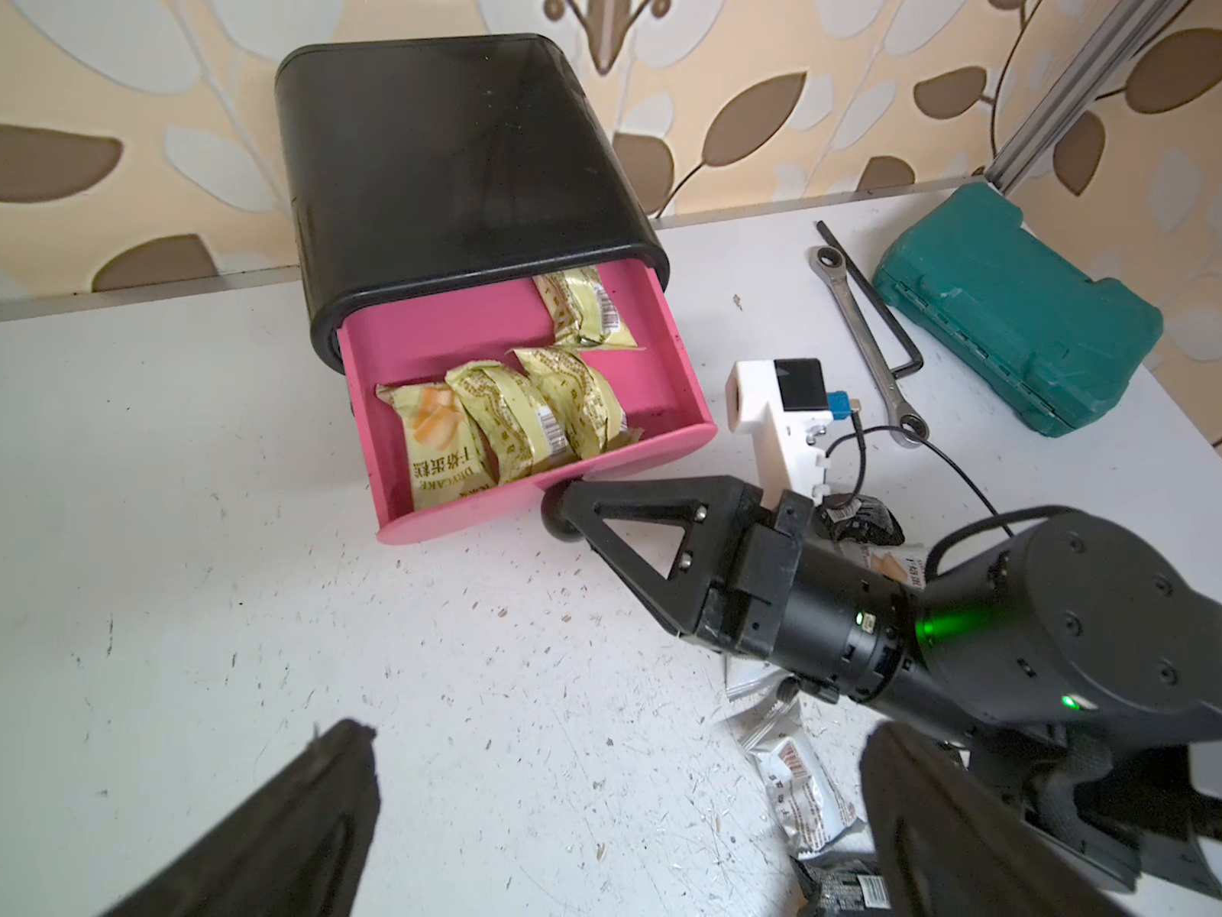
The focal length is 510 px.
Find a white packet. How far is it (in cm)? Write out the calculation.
Location: (812, 810)
Endpoints: (767, 791), (821, 764)
Span in pixels = √((821 − 767)² + (791 − 764)²) = 60 px
Physical span ≈ 4.1 cm
Distance = focal length × physical span / span in pixels = 510 × 4.1 / 60 = 34.9 cm
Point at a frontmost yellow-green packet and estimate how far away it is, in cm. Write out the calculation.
Location: (501, 399)
Endpoints: (481, 361), (540, 471)
Span in pixels = √((540 − 481)² + (471 − 361)²) = 125 px
Physical span ≈ 6.6 cm
Distance = focal length × physical span / span in pixels = 510 × 6.6 / 125 = 26.9 cm
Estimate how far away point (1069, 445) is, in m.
0.500
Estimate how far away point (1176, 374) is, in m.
0.596
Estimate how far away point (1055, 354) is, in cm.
47.3
